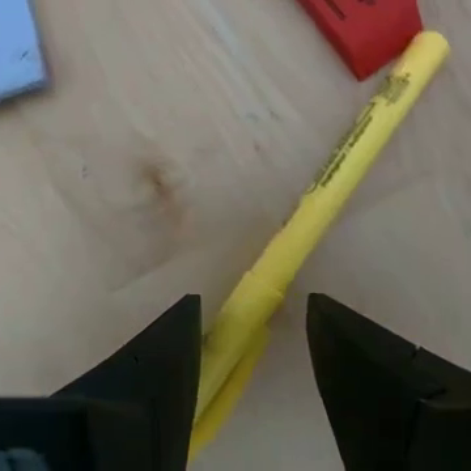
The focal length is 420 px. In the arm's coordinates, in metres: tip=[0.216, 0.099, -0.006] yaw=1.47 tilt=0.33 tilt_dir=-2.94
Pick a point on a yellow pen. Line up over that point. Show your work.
Yellow pen: pixel (234, 339)
Going straight down, the gripper lands at: (252, 307)
Gap right in the image ≈ -0.004 m
Gap up in the image ≈ -0.008 m
Image right, in the arm's axes = (cos(yaw), sin(yaw)) = (cos(1.47), sin(1.47)) = (0.101, 0.995)
Image up, in the arm's axes = (-sin(yaw), cos(yaw)) = (-0.995, 0.101)
Move = gap right × image right + gap up × image up = -0.004 × (0.101, 0.995) + (-0.008) × (-0.995, 0.101) = (0.008, -0.005) m
Goal = tip + move = (0.216, 0.099) + (0.008, -0.005) = (0.224, 0.094) m
Distance to move = √(0.008² + (-0.005)²) = 0.009 m
Lined up before moving (within 0.02 m)? 0.009 < 0.02, so yes
